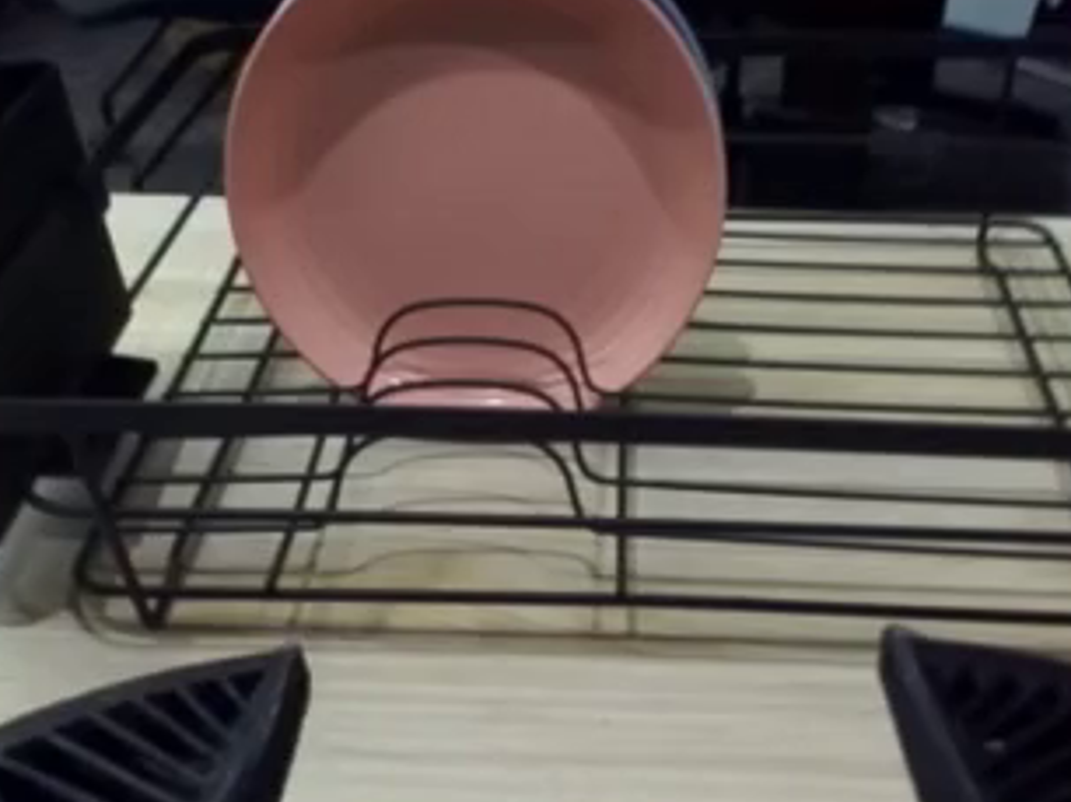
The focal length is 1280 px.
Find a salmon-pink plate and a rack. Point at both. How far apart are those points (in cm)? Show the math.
Salmon-pink plate: at (474, 120), depth ≈ 45.4 cm
Rack: at (908, 450), depth ≈ 33.1 cm
Difference across the image ≈ 17.5 cm
Depth difference = 45.4 − 33.1 = 12.3 cm
Total distance = √(difference across the image² + depth difference²) = √(17.5² + 12.3²) = 21.4 cm
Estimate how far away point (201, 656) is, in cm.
40.2
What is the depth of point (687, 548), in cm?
44.4
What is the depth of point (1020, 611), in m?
0.41
